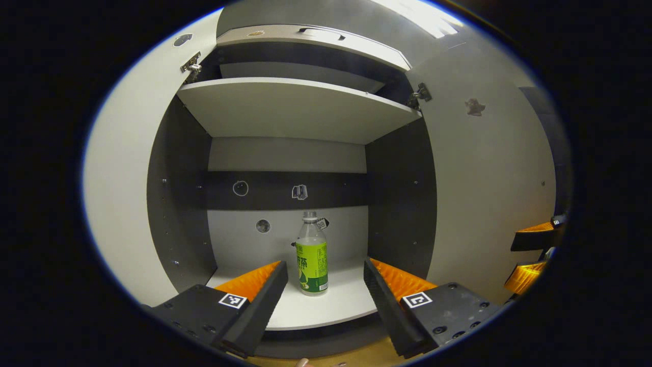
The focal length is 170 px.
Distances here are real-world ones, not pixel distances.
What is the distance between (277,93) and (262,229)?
374 millimetres

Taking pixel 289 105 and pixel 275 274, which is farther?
pixel 289 105

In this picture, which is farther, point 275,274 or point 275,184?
point 275,184

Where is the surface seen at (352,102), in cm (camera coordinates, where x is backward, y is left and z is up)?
(-27.4, -5.1, 18.2)

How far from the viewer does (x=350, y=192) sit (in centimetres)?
50.0

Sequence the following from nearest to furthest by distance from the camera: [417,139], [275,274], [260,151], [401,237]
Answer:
1. [275,274]
2. [417,139]
3. [401,237]
4. [260,151]

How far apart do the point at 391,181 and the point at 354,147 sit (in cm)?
18.8

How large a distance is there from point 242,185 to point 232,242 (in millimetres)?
186

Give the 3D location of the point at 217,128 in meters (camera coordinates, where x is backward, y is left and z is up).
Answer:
(-0.330, 0.278, 0.167)

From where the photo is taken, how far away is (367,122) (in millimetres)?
361

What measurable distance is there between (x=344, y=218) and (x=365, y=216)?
0.081 m

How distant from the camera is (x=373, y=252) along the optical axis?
48.4 cm

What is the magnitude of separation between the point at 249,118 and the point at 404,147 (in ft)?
1.247

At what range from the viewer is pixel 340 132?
427 mm

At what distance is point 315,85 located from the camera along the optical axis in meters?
0.223

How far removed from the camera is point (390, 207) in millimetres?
419

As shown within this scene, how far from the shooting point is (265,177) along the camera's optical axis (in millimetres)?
422

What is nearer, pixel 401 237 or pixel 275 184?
pixel 401 237

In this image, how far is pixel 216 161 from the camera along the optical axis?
1.252 feet

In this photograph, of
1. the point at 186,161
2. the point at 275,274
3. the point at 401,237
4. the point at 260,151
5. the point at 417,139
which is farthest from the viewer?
the point at 260,151

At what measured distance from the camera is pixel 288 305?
24.6 centimetres

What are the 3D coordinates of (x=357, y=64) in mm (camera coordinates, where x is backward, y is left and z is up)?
(-302, -82, 348)

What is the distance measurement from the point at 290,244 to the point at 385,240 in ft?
0.902
